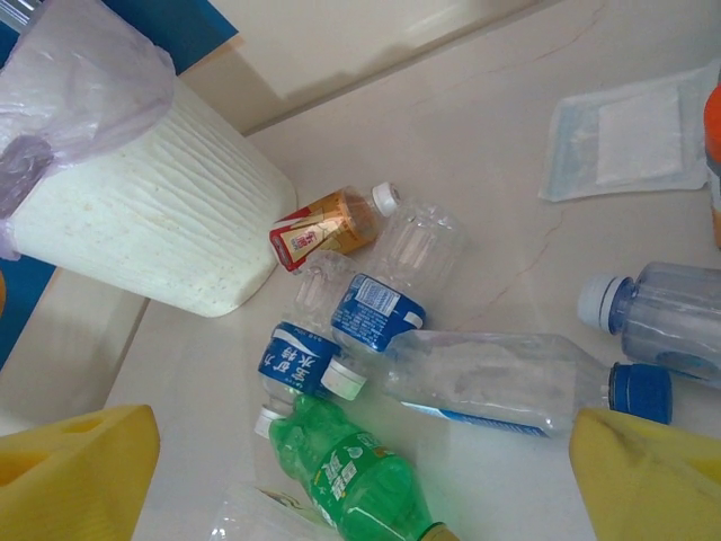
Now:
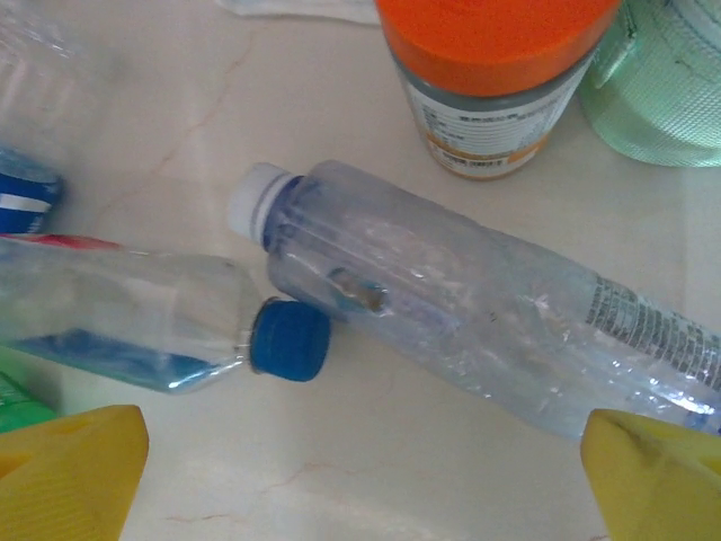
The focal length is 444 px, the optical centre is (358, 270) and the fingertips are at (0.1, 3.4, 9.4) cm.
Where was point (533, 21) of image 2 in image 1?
out of view
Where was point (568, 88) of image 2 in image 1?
out of view
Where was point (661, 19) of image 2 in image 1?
out of view
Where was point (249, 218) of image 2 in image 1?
[597, 308]
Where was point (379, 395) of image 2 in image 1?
out of view
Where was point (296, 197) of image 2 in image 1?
[635, 288]
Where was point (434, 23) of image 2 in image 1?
out of view
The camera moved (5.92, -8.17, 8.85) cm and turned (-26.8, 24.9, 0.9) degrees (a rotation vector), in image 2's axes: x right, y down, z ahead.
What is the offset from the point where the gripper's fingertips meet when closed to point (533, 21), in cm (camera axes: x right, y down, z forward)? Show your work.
In image 1: out of view, so can't triangulate
Depth by eye ~ 7.8 cm
Right of the camera = (x - centre x) * depth / focal length = (533 - 358) * 7.8 / 444 = 3.1 cm
Down from the camera = (y - centre y) * depth / focal length = (21 - 270) * 7.8 / 444 = -4.4 cm
Offset = (right, down, depth) - fingertips = (3.1, -4.4, 7.8) - (0.1, 3.4, 9.4) = (3.0, -7.8, -1.6) cm
Between the fingers? no
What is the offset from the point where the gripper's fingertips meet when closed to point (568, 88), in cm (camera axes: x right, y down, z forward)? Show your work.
In image 1: out of view, so can't triangulate
Depth by eye ~ 10.7 cm
Right of the camera = (x - centre x) * depth / focal length = (568 - 358) * 10.7 / 444 = 5.1 cm
Down from the camera = (y - centre y) * depth / focal length = (88 - 270) * 10.7 / 444 = -4.4 cm
Offset = (right, down, depth) - fingertips = (5.1, -4.4, 10.7) - (0.1, 3.4, 9.4) = (5.0, -7.8, 1.3) cm
Between the fingers? no
